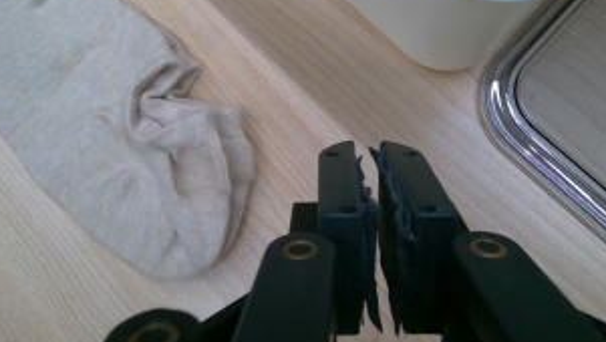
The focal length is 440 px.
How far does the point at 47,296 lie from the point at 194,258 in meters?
0.066

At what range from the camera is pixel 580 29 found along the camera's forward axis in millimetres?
185

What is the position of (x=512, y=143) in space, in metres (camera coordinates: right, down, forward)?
(0.090, -0.012, 0.183)

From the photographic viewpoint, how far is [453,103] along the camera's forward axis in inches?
7.42

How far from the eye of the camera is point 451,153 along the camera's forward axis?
186mm

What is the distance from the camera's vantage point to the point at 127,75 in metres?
0.205

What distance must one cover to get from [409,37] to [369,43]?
0.030 metres

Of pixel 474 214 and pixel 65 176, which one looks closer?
pixel 474 214

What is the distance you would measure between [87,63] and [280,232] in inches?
4.74

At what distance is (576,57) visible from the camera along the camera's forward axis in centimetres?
18.4

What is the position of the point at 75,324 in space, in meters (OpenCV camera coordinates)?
(-0.096, 0.065, 0.194)

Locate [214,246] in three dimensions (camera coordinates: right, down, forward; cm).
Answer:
(-3.7, 3.2, 19.1)

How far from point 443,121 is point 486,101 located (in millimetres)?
21

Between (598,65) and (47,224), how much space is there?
0.254 m

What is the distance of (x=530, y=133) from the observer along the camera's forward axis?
0.183 metres

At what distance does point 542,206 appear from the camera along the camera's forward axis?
18.0 cm

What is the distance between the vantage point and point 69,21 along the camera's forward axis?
0.211 metres

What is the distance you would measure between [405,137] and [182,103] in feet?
0.332

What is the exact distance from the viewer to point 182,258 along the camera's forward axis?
0.629 ft

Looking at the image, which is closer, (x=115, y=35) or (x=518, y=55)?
(x=518, y=55)

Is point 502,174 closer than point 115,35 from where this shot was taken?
Yes
